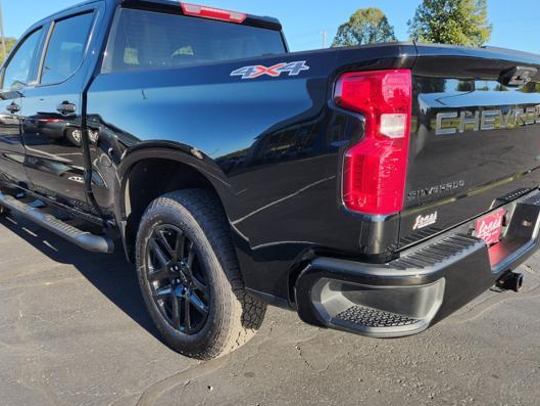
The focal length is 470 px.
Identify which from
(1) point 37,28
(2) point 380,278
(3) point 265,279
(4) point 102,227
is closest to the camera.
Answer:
(2) point 380,278

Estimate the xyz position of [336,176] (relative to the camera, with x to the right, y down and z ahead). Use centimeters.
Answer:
(25, -10, 175)

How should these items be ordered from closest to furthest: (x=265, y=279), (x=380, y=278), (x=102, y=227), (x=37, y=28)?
(x=380, y=278) < (x=265, y=279) < (x=102, y=227) < (x=37, y=28)

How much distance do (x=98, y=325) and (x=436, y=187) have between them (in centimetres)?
226

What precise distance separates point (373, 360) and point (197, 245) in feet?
4.06

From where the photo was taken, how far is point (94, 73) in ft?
9.94

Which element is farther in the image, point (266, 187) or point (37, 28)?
point (37, 28)

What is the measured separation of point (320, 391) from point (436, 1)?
3066 centimetres

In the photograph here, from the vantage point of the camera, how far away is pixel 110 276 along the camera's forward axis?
3.82 m

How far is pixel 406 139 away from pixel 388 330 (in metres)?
0.73

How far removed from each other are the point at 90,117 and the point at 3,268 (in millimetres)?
1883

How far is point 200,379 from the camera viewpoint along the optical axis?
8.11 ft

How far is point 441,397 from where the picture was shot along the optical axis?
239 centimetres

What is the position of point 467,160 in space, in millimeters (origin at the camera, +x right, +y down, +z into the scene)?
(886, -193, 2140)

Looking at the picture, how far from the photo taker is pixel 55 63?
363cm

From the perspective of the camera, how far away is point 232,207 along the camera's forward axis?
6.98 ft

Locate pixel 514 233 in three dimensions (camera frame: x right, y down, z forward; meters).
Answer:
(1.42, 0.18, 2.77)

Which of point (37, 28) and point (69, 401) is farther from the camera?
point (37, 28)

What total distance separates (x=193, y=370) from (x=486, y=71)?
6.86 ft

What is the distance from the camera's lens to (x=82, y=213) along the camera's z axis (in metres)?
3.47

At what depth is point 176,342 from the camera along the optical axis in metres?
2.64

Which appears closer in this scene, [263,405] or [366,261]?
[366,261]

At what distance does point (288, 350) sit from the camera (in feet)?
9.11
